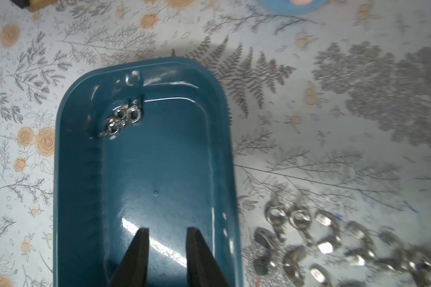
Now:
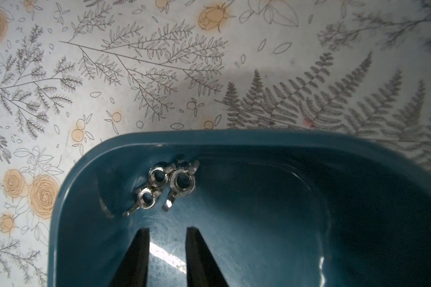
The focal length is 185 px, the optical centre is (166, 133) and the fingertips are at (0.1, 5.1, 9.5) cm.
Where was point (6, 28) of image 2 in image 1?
[19, 35]
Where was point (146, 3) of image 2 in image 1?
[110, 14]
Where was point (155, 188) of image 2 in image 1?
[117, 122]
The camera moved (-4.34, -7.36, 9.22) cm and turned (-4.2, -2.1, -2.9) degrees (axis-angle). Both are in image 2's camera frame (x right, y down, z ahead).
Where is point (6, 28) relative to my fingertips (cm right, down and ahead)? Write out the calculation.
Same point in image 1: (19, 35)
Lens distortion: small
Corrected for the turn = (19, 35) rotated by (4.2, 2.1, 2.9) degrees = (29, 13)
Disparity in x = 29 − 6 = 23 px
Pixels from centre = 29 − 166 = -137 px
Depth = (focal length × move right − pixels from centre × move ahead) ÷ disparity = (185 × (-4.34) − (-137) × 9.22) ÷ 23 = (-802.9 − (-1263.14)) ÷ 23 = 460.24 ÷ 23 = 20.0 cm
Right of the camera ≈ -17.4 cm
Down from the camera ≈ -10.6 cm
From the fingertips = (right, down, depth) − fingertips = (-17.4, -10.6, 20.0) − (0.1, 5.1, 9.5) = (-17.5, -15.7, 10.5) cm
Between the fingers? no
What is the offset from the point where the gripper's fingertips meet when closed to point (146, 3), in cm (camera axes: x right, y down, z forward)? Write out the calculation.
Same point in image 1: (110, 14)
Lens distortion: small
Corrected for the turn = (110, 14) rotated by (4.2, 2.1, 2.9) degrees = (121, -7)
Disparity in x = 121 − 146 = -25 px
Pixels from centre = 121 − 166 = -45 px
Depth = (focal length × move right − pixels from centre × move ahead) ÷ disparity = (185 × (-4.34) − (-45) × 9.22) ÷ (-25) = (-802.9 − (-414.9)) ÷ (-25) = -388 ÷ (-25) = 15.5 cm
Right of the camera ≈ -1.7 cm
Down from the camera ≈ -10.1 cm
From the fingertips = (right, down, depth) − fingertips = (-1.7, -10.1, 15.5) − (0.1, 5.1, 9.5) = (-1.8, -15.2, 6.0) cm
Between the fingers? no
